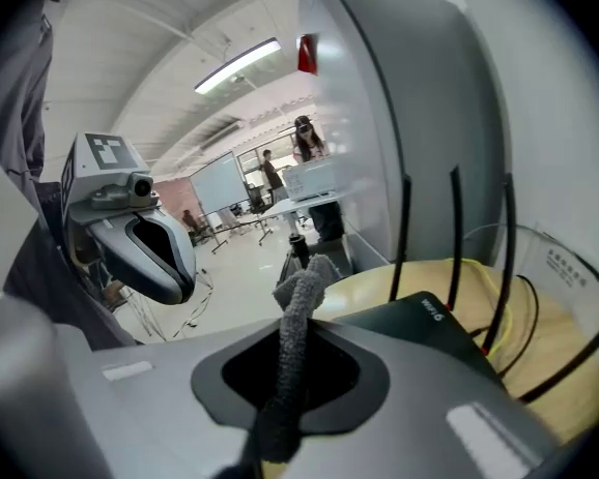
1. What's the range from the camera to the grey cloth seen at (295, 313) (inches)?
Relative to the camera, the grey cloth seen at (295, 313) sits at a depth of 3.5 in.
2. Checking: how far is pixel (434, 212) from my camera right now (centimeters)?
In camera coordinates, pixel (434, 212) has a depth of 35.7 cm.
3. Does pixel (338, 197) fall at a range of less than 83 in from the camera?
Yes.
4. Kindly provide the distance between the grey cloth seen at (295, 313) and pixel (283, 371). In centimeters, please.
Going straight from the grey cloth seen at (295, 313) to pixel (283, 371) covers 4.0 cm.
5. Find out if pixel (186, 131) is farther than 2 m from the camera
Yes.
